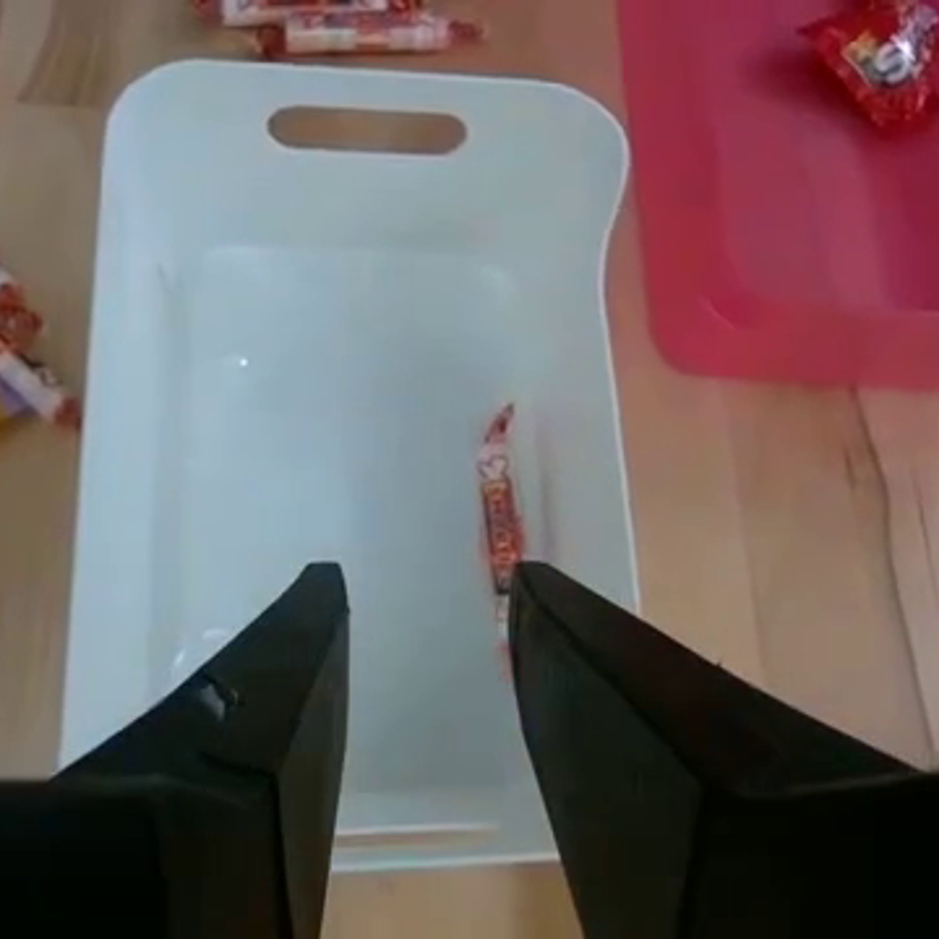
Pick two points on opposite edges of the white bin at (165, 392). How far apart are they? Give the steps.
Actual size ≈ 13.8 cm
Edges: (82, 453), (626, 490)
Size in the image = √((626 − 82)² + (490 − 453)²) = 545 px
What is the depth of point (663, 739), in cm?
6.4
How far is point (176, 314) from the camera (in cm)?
28.0
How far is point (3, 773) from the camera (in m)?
0.24
